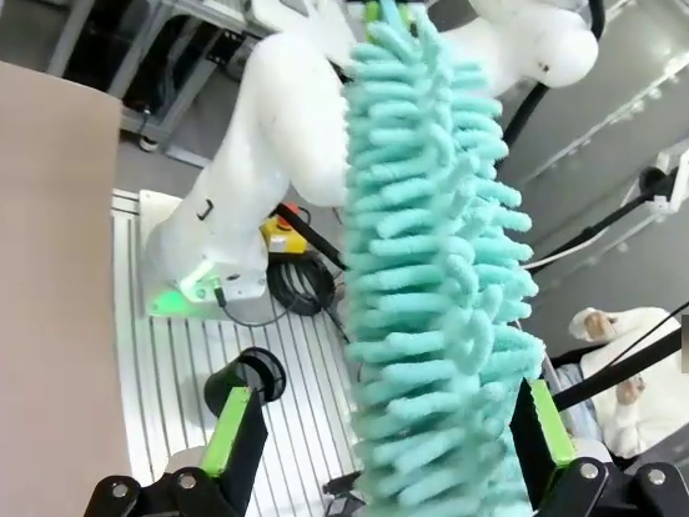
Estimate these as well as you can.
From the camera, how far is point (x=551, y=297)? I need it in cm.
Maybe 238.9 cm.
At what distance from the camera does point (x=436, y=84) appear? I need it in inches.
Roughly 8.0 in from the viewpoint.
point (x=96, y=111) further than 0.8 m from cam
no
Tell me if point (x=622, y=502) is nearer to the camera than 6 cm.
no
